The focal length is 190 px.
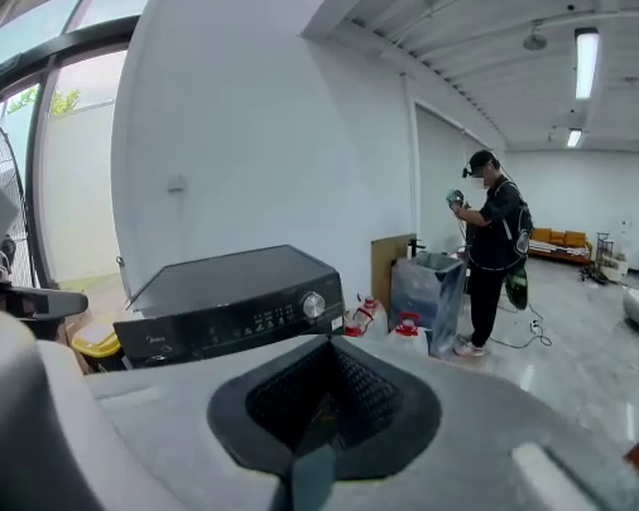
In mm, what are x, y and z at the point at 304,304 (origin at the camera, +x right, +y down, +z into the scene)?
(-37, 123, 471)

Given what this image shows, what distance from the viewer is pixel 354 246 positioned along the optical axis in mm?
1498

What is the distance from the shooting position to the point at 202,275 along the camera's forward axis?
1.903ft

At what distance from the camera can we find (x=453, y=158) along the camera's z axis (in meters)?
2.289

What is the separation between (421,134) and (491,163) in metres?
1.206

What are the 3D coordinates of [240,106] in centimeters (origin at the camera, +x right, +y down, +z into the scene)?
(-48.1, -86.3, 89.7)

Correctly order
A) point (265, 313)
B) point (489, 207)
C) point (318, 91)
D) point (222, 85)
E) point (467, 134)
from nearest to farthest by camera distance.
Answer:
point (265, 313) < point (222, 85) < point (489, 207) < point (318, 91) < point (467, 134)

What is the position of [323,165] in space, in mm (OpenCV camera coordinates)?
(25, -616, 1228)

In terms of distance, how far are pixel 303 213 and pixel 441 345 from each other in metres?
1.673

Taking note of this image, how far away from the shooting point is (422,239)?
2.138 meters

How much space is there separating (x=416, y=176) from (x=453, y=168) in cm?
136.2

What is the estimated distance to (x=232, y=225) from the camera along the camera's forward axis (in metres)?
1.052

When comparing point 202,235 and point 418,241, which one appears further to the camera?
point 418,241

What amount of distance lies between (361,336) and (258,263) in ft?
1.721

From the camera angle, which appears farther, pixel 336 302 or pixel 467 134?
pixel 467 134

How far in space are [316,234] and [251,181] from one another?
0.544 m

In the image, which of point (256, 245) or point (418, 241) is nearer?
point (256, 245)

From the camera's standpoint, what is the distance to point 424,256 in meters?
1.704

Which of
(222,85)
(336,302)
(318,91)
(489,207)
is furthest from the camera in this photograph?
(318,91)

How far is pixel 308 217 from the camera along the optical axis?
126.4cm

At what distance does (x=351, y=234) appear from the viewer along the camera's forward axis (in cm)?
146.2

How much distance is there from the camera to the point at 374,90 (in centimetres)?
127.0

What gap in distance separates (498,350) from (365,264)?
1532 mm
